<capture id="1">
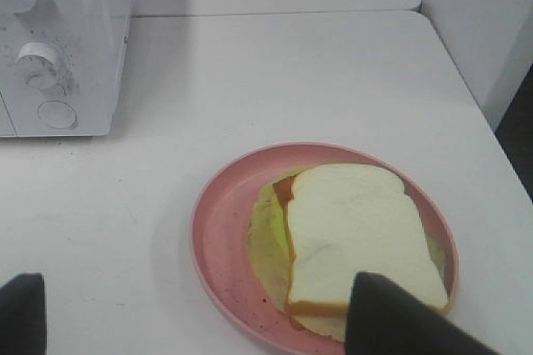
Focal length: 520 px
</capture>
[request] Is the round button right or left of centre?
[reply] Left
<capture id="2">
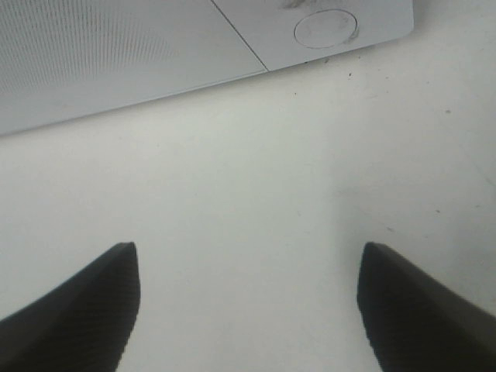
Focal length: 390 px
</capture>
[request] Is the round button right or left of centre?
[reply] Right
